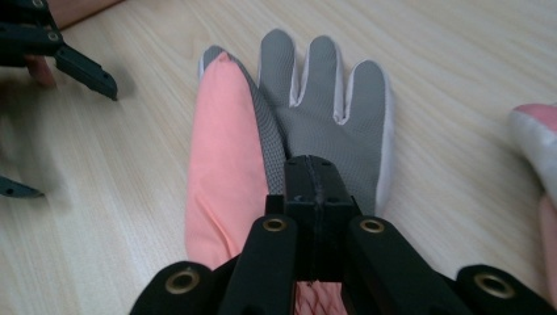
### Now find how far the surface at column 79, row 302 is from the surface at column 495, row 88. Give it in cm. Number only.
27.6

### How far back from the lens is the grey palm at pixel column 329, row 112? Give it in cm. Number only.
17.8

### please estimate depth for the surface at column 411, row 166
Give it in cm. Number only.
16.5

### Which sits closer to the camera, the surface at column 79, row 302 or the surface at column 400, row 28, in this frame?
surface at column 79, row 302

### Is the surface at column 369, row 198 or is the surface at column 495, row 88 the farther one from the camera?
surface at column 495, row 88

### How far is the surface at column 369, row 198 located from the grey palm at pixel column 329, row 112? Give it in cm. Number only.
6.6

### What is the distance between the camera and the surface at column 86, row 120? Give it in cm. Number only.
21.0

